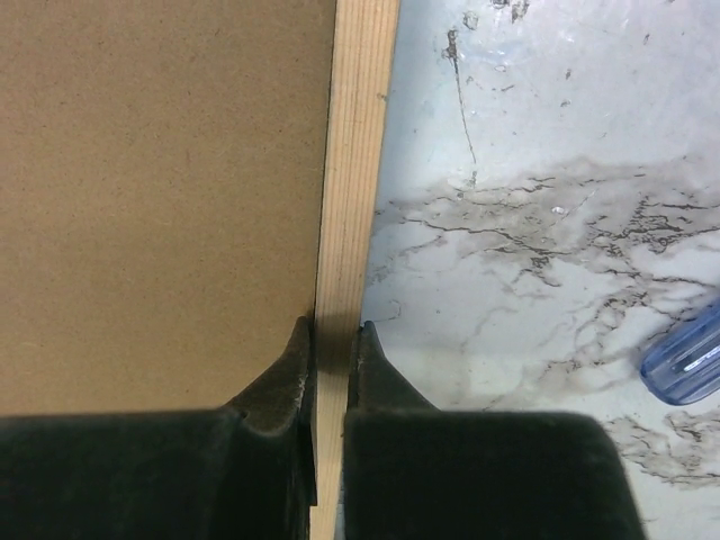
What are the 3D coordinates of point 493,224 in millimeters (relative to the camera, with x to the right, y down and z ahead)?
(41, -16, 141)

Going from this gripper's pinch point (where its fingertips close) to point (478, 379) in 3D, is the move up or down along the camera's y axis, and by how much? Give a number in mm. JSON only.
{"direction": "down", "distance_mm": 21}

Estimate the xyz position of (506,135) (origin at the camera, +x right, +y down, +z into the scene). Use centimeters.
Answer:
(4.2, -4.0, 12.8)

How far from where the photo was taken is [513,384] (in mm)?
168

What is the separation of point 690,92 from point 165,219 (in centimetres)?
15.9

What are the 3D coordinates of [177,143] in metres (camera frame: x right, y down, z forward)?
(-0.056, -0.039, 0.131)

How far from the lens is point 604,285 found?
14.8 cm

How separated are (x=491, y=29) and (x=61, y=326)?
0.569ft

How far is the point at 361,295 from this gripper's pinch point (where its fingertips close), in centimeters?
2.3

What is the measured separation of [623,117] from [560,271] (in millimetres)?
50

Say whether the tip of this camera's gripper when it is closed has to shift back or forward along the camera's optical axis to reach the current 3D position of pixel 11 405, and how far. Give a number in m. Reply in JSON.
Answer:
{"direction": "forward", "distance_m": 0.028}

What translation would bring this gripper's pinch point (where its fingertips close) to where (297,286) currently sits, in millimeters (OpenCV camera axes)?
(-17, -15, 1)

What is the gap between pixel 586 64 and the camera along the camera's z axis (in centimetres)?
11.9

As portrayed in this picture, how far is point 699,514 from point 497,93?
0.205 meters

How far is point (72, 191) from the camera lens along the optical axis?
0.138m

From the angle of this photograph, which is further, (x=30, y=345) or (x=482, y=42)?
(x=30, y=345)

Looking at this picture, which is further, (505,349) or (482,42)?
(505,349)

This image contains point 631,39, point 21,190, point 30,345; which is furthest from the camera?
point 30,345

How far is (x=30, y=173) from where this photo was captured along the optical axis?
0.135 m

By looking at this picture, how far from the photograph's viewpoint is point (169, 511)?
2.9 cm

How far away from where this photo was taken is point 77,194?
0.453 feet

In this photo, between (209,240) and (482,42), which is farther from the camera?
(209,240)

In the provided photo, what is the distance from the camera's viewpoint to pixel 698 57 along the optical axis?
117 mm

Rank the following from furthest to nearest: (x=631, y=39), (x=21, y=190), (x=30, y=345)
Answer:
1. (x=30, y=345)
2. (x=21, y=190)
3. (x=631, y=39)

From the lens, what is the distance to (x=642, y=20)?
4.48 inches

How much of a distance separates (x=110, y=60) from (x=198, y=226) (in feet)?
0.170

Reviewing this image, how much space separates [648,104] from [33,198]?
0.187 meters
